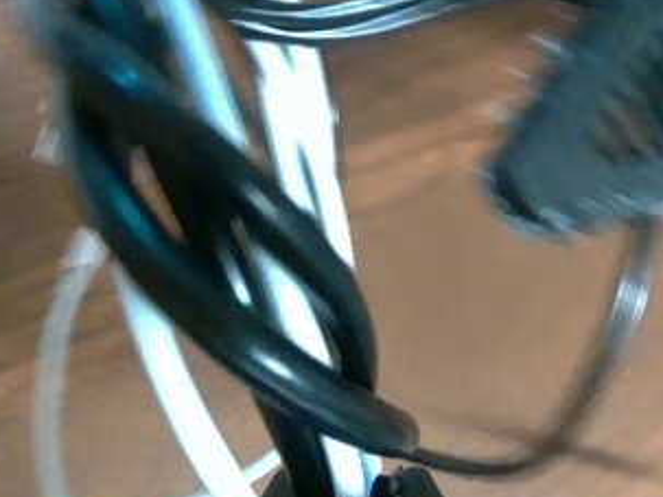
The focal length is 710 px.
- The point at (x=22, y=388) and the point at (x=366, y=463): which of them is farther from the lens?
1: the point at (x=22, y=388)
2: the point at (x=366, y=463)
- 1
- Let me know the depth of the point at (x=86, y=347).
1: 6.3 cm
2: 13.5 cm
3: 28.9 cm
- 3
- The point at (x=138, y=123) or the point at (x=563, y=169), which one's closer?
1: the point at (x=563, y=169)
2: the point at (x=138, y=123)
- 2
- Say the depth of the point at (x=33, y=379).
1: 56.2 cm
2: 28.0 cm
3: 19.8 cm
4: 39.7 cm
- 2
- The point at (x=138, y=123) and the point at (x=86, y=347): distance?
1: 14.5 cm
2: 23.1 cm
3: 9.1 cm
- 2
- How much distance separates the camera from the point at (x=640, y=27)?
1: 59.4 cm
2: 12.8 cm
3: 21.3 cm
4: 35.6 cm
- 2
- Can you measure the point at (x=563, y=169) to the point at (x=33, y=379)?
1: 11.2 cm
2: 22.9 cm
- 2
